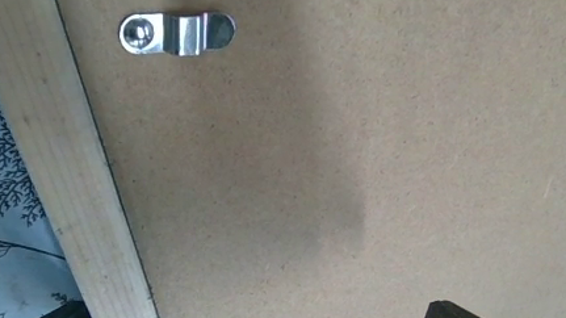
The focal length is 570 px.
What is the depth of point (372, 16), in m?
0.131
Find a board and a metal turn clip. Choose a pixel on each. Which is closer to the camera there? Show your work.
Board: at (448, 111), depth ≈ 15.9 cm
Metal turn clip: at (174, 33), depth ≈ 11.3 cm
Compare the depths: 11.3 < 15.9
Answer: metal turn clip
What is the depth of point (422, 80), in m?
0.149
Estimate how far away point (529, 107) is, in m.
0.174
